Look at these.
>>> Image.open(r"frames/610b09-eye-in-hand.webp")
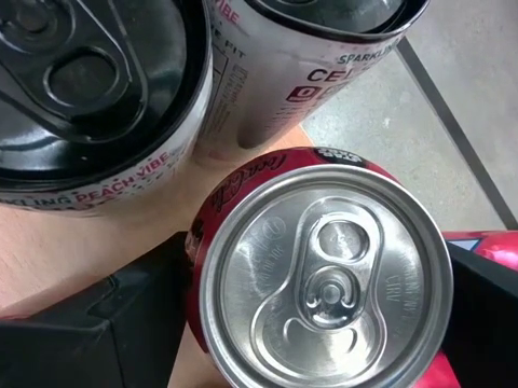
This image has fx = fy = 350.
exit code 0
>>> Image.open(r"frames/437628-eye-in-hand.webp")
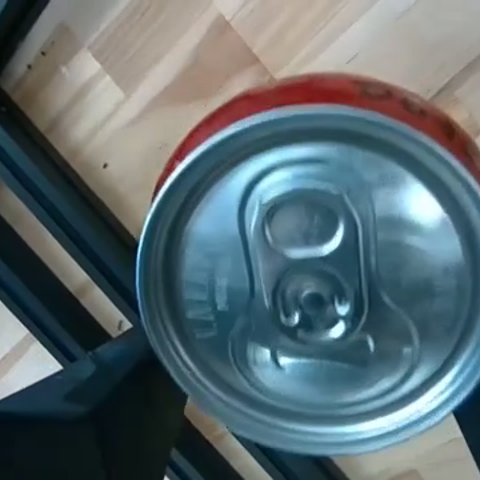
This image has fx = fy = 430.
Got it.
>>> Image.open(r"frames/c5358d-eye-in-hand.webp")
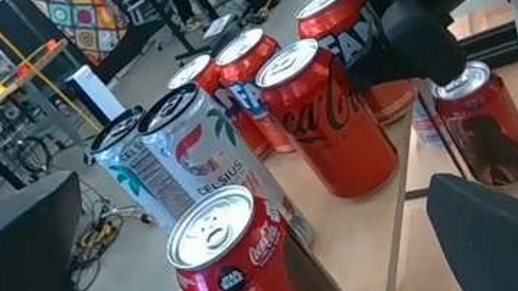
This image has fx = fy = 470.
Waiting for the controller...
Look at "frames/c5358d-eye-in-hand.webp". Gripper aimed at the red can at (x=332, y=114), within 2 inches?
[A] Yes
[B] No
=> [B]
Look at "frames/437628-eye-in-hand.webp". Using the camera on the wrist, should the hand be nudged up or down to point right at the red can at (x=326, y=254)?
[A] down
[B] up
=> [B]
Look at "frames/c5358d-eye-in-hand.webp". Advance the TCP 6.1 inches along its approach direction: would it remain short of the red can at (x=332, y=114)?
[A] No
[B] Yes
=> [B]
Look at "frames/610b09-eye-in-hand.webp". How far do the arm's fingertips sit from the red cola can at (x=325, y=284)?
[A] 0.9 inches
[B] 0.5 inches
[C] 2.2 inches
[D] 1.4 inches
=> [D]
